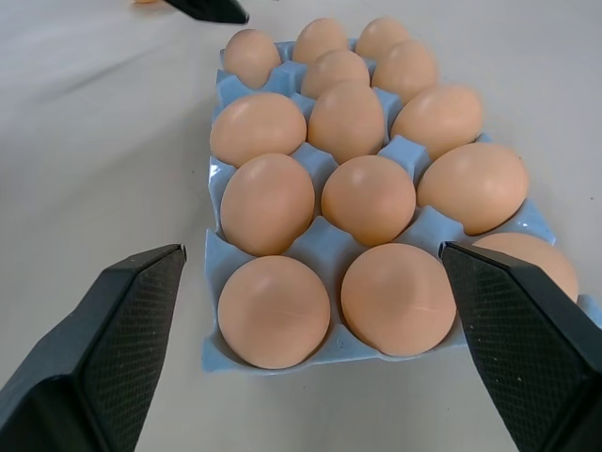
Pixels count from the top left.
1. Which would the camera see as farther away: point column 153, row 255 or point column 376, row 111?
point column 376, row 111
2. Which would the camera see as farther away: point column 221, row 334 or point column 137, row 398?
point column 221, row 334
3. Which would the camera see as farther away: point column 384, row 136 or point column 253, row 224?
point column 384, row 136
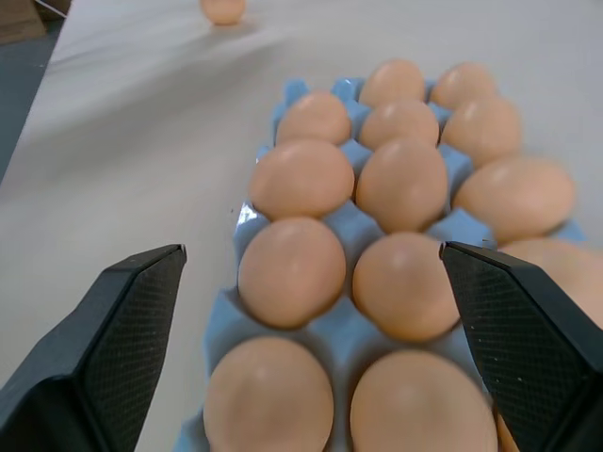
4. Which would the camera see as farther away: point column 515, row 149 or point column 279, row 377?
point column 515, row 149
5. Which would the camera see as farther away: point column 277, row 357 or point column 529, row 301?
point column 277, row 357
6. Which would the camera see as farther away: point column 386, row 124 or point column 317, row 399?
point column 386, row 124
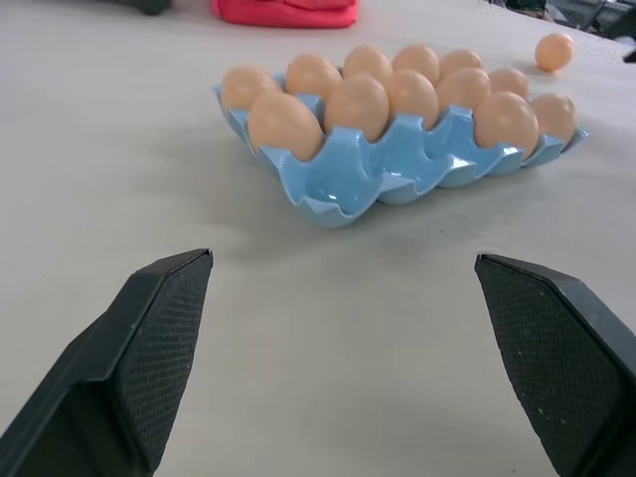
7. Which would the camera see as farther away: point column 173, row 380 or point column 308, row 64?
point column 308, row 64
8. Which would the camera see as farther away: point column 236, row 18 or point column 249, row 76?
point column 236, row 18
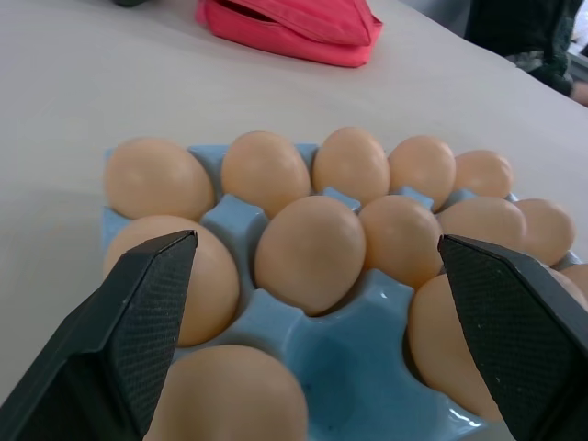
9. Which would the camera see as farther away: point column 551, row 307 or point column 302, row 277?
point column 302, row 277
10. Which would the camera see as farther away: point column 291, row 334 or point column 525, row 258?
point column 291, row 334
